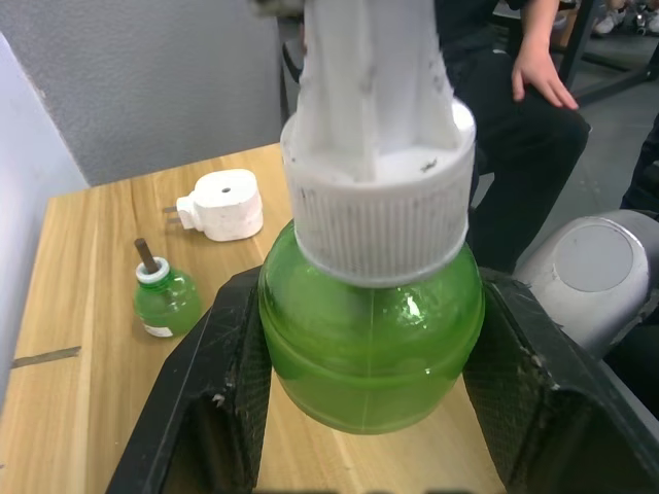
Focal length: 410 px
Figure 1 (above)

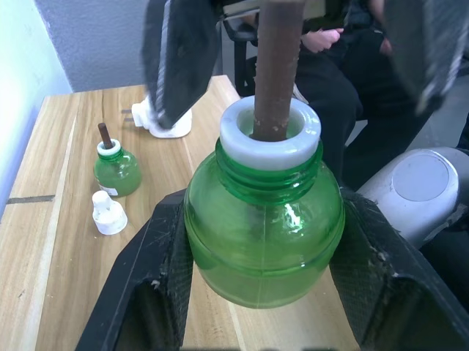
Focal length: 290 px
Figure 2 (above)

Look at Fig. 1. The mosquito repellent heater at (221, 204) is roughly 3.0 in across.
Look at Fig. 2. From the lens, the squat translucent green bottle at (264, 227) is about 2.5 in away.
